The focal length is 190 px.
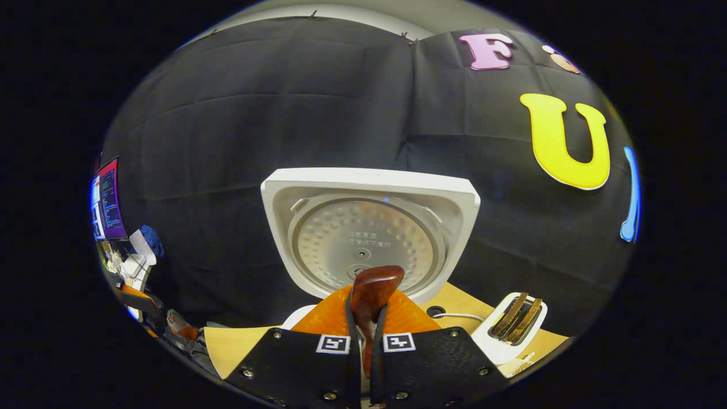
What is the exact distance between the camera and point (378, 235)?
18.8 centimetres

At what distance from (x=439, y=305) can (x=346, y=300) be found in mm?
451

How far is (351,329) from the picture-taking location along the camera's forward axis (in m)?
0.08

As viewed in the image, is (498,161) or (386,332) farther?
(498,161)

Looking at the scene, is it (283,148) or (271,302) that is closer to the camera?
(283,148)

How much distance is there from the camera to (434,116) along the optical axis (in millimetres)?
526

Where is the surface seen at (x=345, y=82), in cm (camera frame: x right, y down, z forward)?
(-7.4, -56.4, 59.1)

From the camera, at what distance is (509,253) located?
39.3cm

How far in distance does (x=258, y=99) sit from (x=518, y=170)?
0.92m

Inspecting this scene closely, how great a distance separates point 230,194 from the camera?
0.58 metres

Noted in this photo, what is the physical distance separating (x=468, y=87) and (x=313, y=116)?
0.57 metres

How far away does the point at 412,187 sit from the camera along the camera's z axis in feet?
0.49

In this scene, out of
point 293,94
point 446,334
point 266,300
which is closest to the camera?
point 446,334

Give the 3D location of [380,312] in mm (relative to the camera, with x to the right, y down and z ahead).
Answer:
(10, 73, 92)

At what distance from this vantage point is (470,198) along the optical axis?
0.15 m

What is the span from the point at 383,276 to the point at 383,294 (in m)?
0.01

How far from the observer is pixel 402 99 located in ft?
1.91

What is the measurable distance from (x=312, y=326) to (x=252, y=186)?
0.69 metres

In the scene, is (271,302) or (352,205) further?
(271,302)

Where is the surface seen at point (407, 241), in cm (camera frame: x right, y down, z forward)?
(4.6, 4.4, 18.7)

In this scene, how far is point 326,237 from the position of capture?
0.20 m

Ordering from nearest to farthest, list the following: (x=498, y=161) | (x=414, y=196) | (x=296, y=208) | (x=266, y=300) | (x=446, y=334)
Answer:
(x=446, y=334) → (x=414, y=196) → (x=296, y=208) → (x=498, y=161) → (x=266, y=300)

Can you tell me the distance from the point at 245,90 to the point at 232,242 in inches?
27.90
